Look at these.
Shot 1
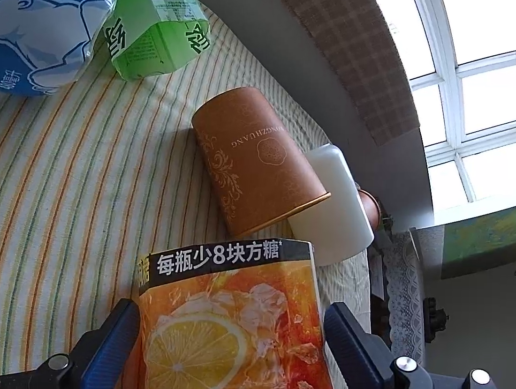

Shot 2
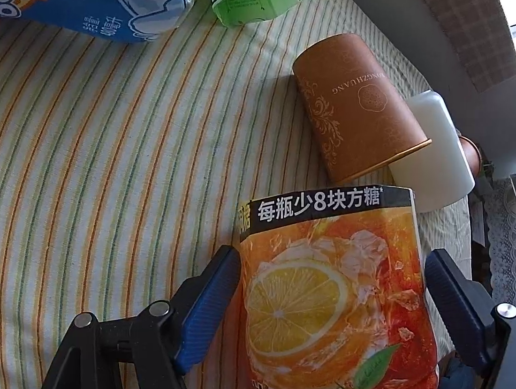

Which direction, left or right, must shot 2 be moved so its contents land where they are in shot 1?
Left.
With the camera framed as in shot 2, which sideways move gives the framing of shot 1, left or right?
Right.
